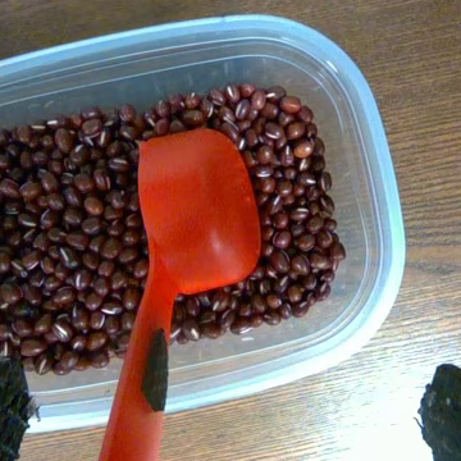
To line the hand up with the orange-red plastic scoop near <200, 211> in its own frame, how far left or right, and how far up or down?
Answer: It's 1.0 cm to the left and 2.1 cm up.
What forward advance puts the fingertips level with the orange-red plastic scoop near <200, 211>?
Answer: That'd be 5.2 cm.
